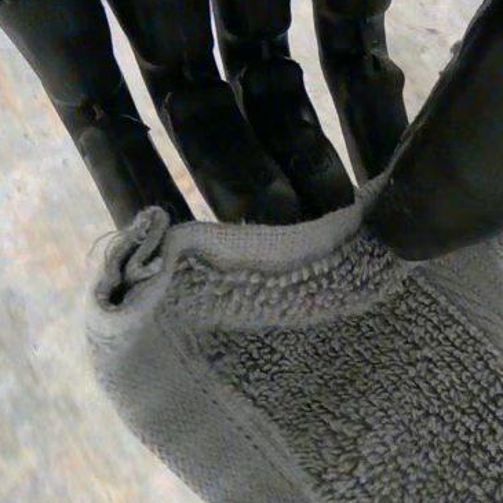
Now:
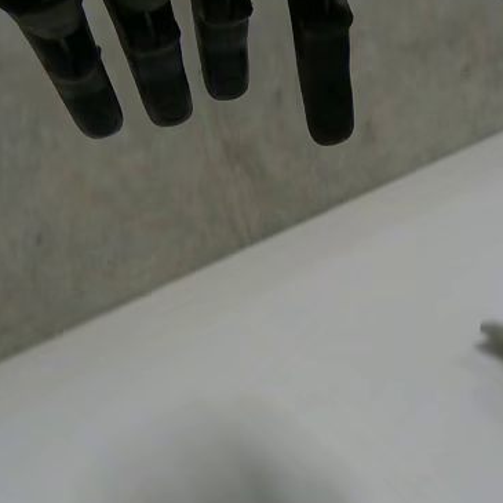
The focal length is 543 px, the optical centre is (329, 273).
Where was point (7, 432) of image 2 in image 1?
out of view
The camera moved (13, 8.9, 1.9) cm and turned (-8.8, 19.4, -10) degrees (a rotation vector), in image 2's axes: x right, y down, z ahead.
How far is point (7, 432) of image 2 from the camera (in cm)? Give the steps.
In image 1: out of view, so can't triangulate
Estimated depth ≈ 41.8 cm
